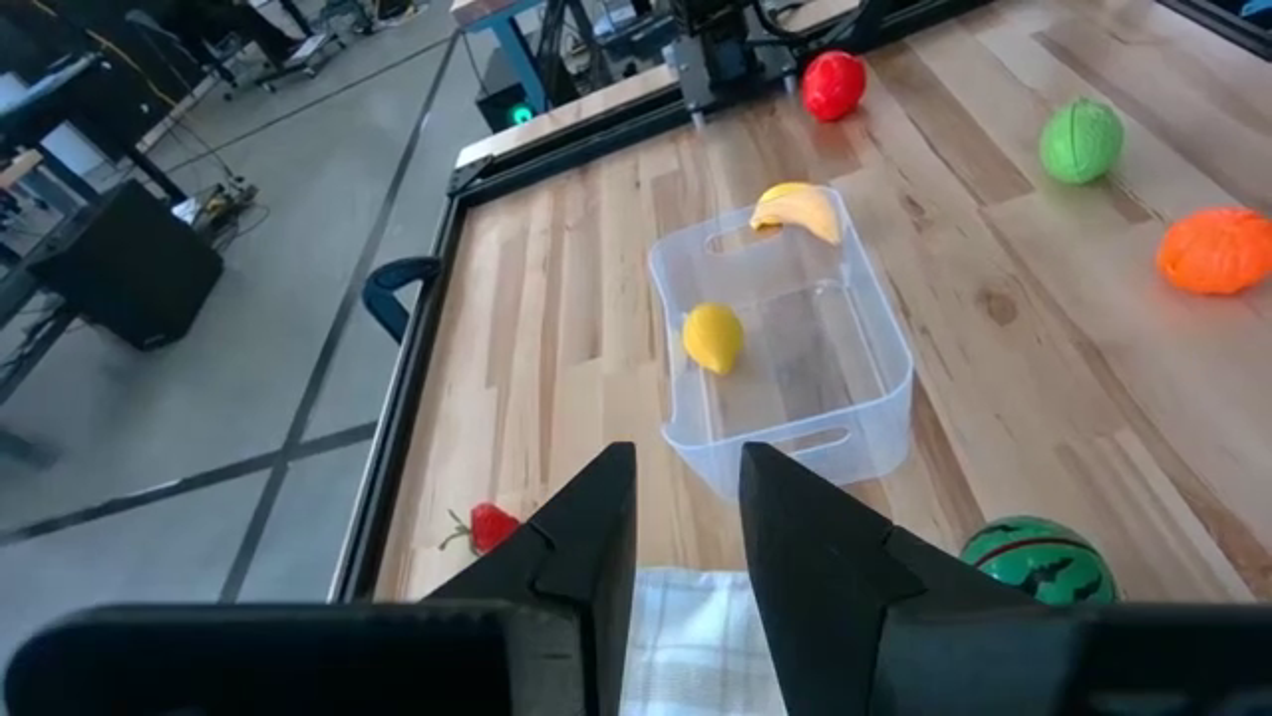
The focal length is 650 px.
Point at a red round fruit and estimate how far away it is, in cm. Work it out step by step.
Location: (831, 88)
Endpoints: (804, 72), (860, 100)
Span in the image = √((860 − 804)² + (100 − 72)²) = 63 px
Real span ≈ 6.0 cm
Distance = focal length × real span / span in the image = 650 × 6.0 / 63 = 61.9 cm
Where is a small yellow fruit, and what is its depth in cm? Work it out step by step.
Location: (712, 327)
Endpoints: (699, 363), (727, 308)
Span in the image = √((727 − 699)² + (363 − 308)²) = 62 px
Real span ≈ 4.6 cm
Distance = focal length × real span / span in the image = 650 × 4.6 / 62 = 48.2 cm
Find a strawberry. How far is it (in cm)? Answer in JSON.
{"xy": [487, 528], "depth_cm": 45.7}
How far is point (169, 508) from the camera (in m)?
2.376
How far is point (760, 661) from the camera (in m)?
0.330
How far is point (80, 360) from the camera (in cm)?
368.1
